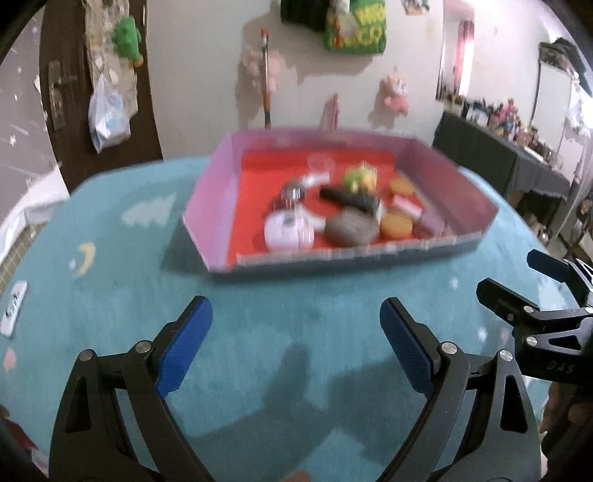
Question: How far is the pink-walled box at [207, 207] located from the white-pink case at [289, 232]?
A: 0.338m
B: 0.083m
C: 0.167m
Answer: B: 0.083m

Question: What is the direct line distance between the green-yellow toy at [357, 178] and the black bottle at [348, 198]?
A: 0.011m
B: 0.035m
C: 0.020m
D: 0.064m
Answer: B: 0.035m

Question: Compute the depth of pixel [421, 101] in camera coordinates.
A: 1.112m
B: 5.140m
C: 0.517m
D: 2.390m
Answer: A: 1.112m

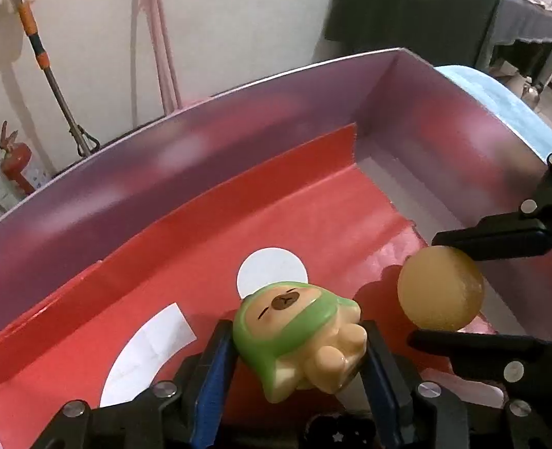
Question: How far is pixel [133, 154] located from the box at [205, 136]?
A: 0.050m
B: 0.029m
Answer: B: 0.029m

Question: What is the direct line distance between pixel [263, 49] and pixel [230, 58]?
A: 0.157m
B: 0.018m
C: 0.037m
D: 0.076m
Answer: A: 0.157m

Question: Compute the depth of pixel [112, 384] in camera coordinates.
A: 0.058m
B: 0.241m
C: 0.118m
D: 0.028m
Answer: C: 0.118m

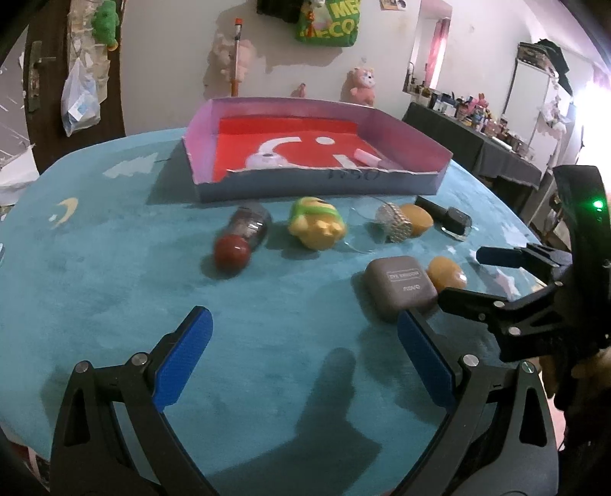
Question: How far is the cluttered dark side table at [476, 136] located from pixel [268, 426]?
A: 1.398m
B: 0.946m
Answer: A: 1.398m

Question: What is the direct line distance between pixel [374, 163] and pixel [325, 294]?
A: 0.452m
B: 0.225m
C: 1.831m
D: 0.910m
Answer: B: 0.225m

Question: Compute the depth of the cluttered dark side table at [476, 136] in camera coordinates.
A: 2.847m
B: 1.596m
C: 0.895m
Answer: C: 0.895m

